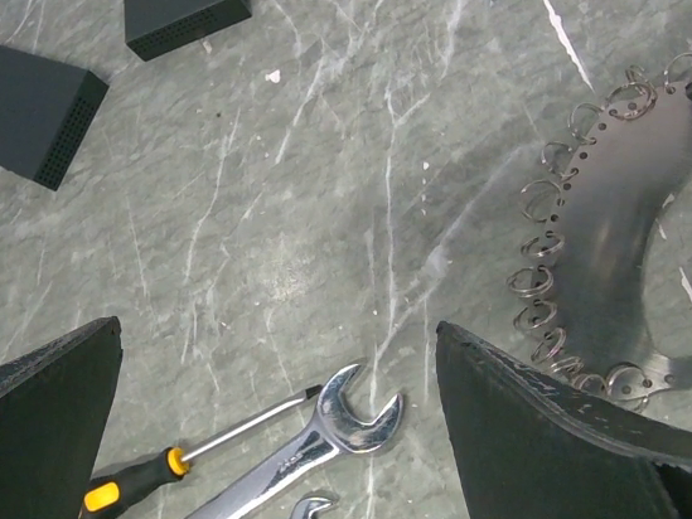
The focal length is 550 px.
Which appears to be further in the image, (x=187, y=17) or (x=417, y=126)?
(x=187, y=17)

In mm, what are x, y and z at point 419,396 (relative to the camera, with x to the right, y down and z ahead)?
(40, 76, 306)

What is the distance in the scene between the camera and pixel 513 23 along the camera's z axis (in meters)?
0.348

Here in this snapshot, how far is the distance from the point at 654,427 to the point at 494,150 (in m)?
0.266

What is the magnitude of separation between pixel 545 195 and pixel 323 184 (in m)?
0.134

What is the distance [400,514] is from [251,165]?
0.240m

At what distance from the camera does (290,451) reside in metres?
0.312

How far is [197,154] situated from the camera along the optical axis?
15.59 inches

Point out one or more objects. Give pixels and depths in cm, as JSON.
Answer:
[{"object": "black-and-orange screwdriver", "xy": [132, 479], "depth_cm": 32.2}]

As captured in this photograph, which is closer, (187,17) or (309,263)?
(309,263)

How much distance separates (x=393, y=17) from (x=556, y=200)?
0.169 m

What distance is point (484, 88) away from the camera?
343 mm

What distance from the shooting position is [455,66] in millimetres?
352

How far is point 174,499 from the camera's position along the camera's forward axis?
331 millimetres

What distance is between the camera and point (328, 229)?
1.144 feet

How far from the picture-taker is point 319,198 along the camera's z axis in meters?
0.357

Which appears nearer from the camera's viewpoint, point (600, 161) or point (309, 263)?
point (600, 161)

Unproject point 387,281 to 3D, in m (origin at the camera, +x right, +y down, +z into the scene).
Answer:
(0.024, 0.013, 0.329)
